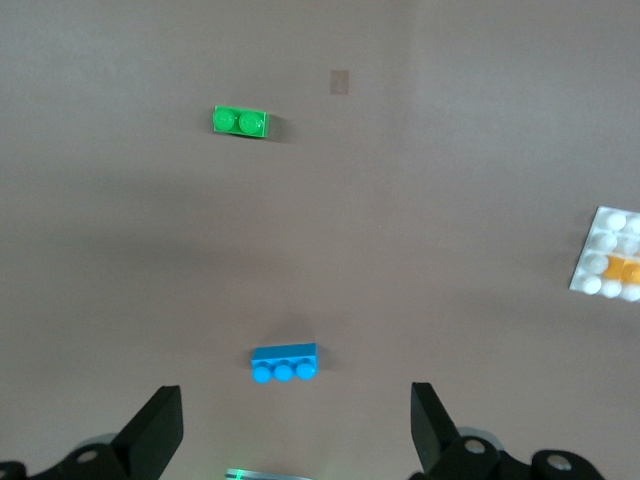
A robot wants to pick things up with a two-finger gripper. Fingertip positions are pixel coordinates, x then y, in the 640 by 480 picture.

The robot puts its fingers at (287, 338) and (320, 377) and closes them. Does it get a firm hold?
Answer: Yes

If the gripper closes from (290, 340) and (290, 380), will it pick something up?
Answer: Yes

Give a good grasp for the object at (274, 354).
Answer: [[272, 338], [297, 380]]

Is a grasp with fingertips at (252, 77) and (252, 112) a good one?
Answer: No

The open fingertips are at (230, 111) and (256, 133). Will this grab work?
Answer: No

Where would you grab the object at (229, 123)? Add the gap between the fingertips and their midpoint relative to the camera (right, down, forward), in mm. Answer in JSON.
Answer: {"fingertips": [[241, 142], [244, 101]], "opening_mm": 50, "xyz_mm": [-101, -155, 490]}

